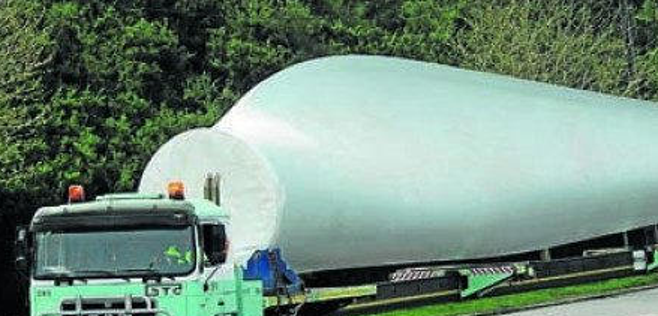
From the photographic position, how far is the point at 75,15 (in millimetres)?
43885

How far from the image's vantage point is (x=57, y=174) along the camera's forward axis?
131 ft

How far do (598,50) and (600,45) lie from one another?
0.16m

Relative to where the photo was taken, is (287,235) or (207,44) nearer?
(287,235)

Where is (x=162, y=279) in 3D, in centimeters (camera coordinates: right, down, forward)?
(-192, 140, 1786)

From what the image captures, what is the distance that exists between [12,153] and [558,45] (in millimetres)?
19334

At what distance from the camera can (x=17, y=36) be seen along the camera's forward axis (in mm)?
36355

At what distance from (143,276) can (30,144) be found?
2030cm

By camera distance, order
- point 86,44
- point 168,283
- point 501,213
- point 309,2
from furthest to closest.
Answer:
point 309,2
point 86,44
point 501,213
point 168,283

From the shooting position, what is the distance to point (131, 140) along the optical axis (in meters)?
41.6

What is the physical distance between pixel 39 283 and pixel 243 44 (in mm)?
28115

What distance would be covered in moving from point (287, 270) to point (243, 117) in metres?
2.71

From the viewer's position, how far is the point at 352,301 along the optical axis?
68.8ft

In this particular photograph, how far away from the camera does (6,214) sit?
39.5 meters

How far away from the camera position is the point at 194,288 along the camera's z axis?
17.8 metres

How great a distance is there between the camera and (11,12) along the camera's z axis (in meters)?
36.8

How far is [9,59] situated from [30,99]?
5.51m

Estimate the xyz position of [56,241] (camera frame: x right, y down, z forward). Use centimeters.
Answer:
(-320, 98, 1819)

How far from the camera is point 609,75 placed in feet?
162

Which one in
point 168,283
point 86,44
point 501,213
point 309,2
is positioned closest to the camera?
point 168,283

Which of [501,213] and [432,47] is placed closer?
[501,213]

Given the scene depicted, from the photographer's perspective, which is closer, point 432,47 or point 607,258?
point 607,258

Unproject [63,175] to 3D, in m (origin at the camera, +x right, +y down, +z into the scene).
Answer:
(-6.78, 0.45, 39.60)
